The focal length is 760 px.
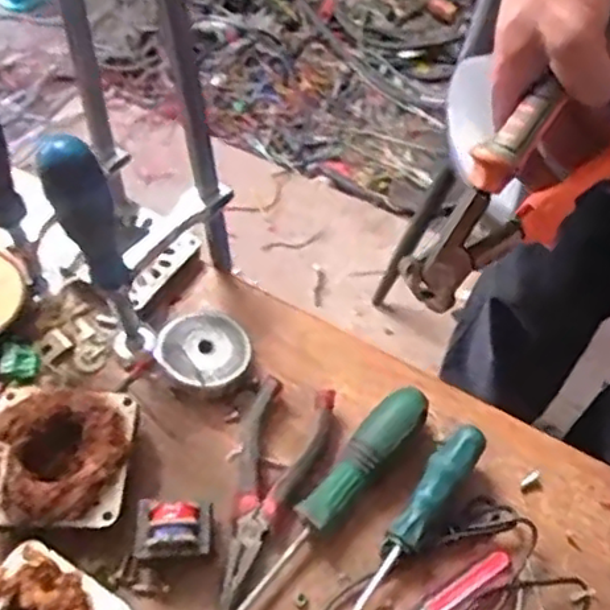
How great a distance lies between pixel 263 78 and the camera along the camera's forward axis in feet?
5.432

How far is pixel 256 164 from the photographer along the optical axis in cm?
149.6

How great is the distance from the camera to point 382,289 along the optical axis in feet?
4.369

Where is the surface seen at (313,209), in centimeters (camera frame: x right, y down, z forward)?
(1.8, -18.6, 146.1)

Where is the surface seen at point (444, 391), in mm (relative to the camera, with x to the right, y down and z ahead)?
(100, 62, 537)

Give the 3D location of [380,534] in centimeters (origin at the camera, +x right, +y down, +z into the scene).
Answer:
(4.8, 14.3, 47.7)

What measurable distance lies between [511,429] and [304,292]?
2.834 feet

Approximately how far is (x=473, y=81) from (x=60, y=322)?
694mm

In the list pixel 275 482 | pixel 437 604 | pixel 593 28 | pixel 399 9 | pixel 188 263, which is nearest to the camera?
pixel 593 28

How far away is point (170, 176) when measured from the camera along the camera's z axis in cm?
149.1

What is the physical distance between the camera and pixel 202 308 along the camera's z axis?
0.550m

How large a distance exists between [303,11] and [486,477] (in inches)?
61.47

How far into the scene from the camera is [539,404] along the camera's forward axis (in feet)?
3.236

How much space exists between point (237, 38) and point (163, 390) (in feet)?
4.421

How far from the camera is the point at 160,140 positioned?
1515mm

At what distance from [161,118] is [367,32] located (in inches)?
22.22

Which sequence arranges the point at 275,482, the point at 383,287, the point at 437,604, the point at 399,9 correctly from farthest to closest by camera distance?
the point at 399,9 → the point at 383,287 → the point at 275,482 → the point at 437,604

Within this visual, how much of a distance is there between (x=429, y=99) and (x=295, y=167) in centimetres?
37.1

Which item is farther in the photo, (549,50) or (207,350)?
(207,350)

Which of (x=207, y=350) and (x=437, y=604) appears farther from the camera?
(x=207, y=350)

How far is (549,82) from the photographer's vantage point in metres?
0.355

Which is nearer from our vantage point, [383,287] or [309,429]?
[309,429]

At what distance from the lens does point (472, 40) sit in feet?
3.465
